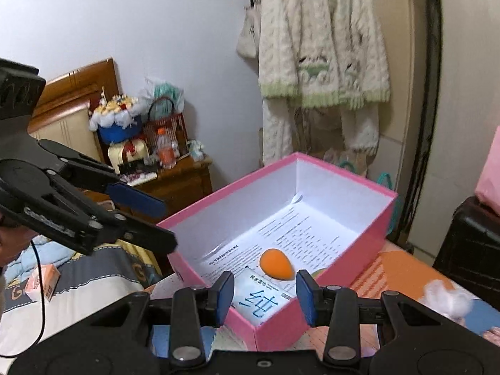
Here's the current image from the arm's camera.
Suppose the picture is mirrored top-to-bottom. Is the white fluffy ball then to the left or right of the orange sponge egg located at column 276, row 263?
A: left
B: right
B: right

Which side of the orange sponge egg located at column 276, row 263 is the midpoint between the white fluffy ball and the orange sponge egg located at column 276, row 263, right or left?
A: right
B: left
A: right

